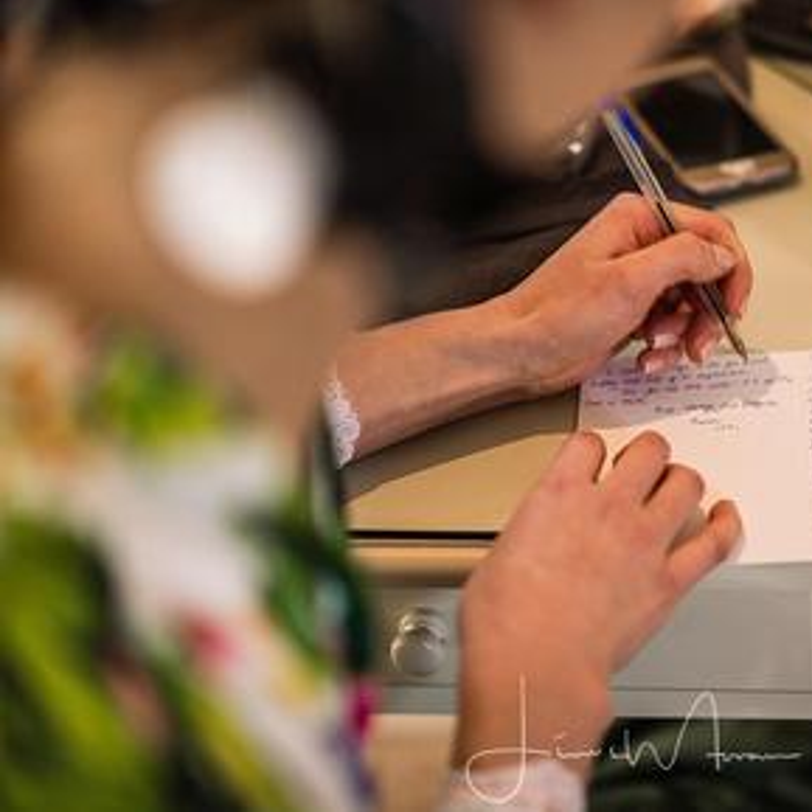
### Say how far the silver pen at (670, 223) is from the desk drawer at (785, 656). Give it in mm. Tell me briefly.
The distance from the silver pen at (670, 223) to the desk drawer at (785, 656) is 241 mm.

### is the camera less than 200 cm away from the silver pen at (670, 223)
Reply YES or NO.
YES

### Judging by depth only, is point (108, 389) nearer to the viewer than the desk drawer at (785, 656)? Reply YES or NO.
YES

